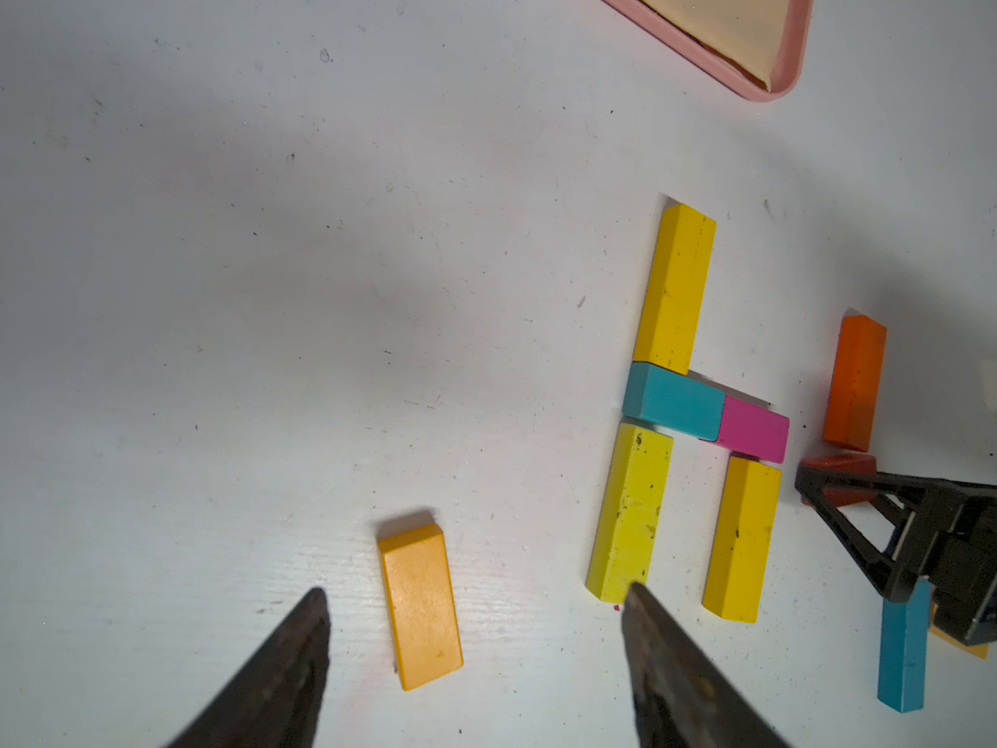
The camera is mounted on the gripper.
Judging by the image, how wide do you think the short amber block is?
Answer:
2.9cm
